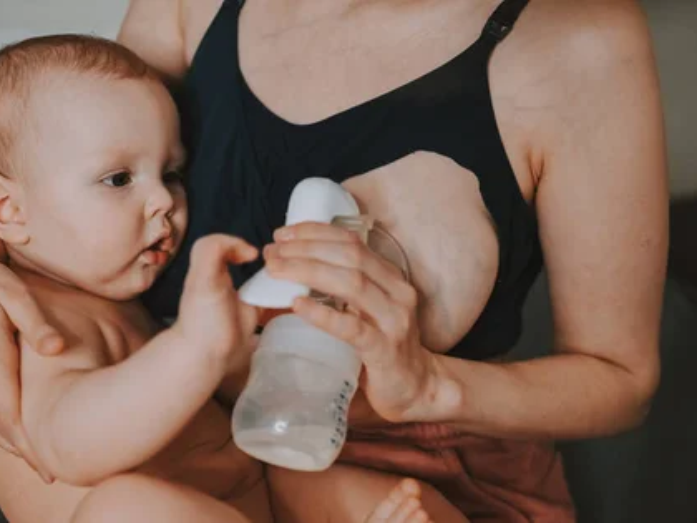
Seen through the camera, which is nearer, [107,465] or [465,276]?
[107,465]

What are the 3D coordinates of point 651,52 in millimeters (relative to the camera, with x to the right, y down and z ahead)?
(216, -149, 727)

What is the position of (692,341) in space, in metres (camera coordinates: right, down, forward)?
(0.47, 0.11, 1.41)

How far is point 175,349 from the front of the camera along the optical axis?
602mm

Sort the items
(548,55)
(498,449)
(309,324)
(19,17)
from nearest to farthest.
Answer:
(309,324) → (548,55) → (498,449) → (19,17)

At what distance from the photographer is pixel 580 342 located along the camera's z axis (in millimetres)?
783

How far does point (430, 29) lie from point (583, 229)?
190 mm

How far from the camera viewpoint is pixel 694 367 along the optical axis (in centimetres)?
137

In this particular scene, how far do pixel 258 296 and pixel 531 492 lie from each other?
392mm

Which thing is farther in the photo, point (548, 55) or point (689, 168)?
point (689, 168)

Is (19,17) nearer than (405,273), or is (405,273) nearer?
(405,273)

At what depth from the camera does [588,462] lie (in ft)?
3.91

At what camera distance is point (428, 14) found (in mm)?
774

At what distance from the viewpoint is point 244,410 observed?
0.62 m

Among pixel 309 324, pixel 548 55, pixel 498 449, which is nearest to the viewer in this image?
pixel 309 324

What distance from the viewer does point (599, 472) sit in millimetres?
1178

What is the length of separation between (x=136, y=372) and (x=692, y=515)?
749 mm

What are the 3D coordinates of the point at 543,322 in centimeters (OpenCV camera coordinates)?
(27, 9, 144)

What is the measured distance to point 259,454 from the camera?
617 millimetres

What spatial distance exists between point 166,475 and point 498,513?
0.94 feet

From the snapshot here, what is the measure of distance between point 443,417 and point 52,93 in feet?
1.25

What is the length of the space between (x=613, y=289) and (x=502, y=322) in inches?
4.1

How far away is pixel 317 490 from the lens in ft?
2.57
